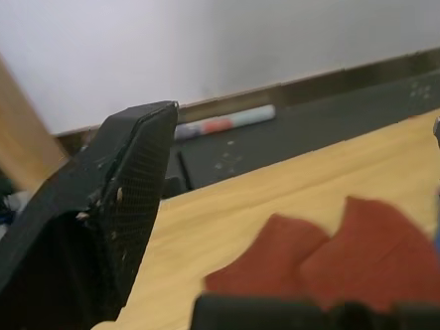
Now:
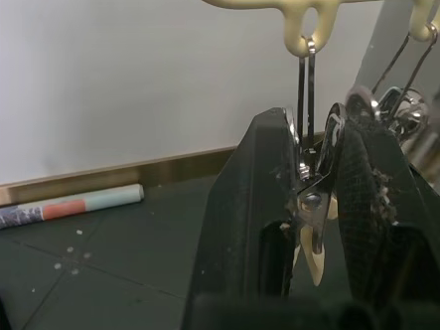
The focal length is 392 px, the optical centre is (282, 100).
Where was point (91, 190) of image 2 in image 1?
[235, 111]
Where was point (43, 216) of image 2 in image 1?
[203, 131]
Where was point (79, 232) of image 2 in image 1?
[230, 142]
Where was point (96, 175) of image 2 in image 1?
[237, 98]
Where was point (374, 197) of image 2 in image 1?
on the gripper
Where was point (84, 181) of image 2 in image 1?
[229, 103]
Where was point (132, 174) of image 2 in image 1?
[265, 97]
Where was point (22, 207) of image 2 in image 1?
[187, 124]
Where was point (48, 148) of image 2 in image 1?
[201, 76]
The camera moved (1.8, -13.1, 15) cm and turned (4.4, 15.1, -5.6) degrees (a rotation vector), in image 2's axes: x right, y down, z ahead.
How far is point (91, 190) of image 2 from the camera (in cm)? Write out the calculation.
Same point in image 1: (235, 111)
Lens distortion: small
Corrected for the turn = (235, 111) rotated by (-4.4, -15.1, 5.6) degrees = (121, 133)
Parallax in y = 133 - 190 = -57 px
Pixels from centre = 133 - 100 = 33 px
Depth = (focal length * move down - pixels from centre * move ahead) / parallax = (392 * (-13.1) - 33 * 15) / (-57) = (-5135.2 - 495) / (-57) = -5630.2 / (-57) = 98.8 cm
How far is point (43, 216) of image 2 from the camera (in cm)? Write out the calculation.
Same point in image 1: (203, 131)
Lens distortion: too large to triangulate
Depth by eye ≈ 90.8 cm
